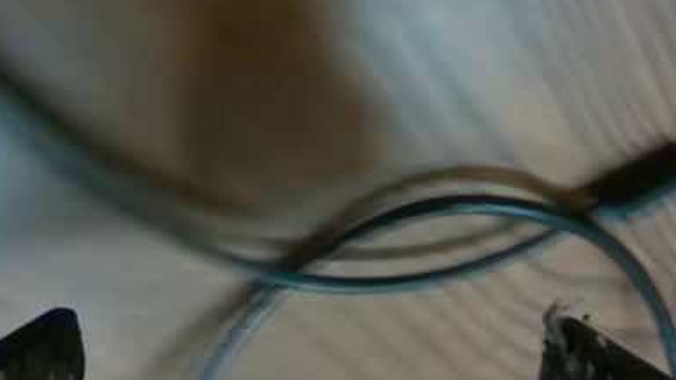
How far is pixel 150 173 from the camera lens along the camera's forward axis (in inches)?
4.94

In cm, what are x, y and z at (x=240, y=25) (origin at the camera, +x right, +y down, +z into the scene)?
(-2.0, -3.3, 11.3)

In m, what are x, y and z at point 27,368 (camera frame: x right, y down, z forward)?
(-0.043, 0.025, 0.079)

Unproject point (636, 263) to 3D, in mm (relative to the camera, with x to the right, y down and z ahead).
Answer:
(88, 21, 174)

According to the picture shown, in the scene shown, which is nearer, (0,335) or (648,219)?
(0,335)

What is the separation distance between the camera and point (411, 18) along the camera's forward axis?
0.12 m

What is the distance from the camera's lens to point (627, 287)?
179mm

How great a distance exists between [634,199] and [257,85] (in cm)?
11.0

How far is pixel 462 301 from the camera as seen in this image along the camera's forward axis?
0.548 ft

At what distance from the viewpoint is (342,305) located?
0.16 m

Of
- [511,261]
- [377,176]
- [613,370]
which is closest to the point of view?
[613,370]

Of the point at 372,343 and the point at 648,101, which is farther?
the point at 372,343

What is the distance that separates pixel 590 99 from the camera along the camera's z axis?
0.461 ft

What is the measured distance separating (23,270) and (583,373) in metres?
0.12

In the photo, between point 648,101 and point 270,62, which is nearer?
point 270,62

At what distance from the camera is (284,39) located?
4.57 inches

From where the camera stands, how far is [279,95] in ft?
0.40

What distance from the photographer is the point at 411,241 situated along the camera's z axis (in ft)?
0.50

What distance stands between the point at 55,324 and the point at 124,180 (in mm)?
44

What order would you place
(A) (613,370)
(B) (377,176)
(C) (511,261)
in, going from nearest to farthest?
(A) (613,370)
(B) (377,176)
(C) (511,261)

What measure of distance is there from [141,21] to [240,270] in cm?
6.6

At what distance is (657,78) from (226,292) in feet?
0.40

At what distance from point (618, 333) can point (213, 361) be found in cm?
12.7
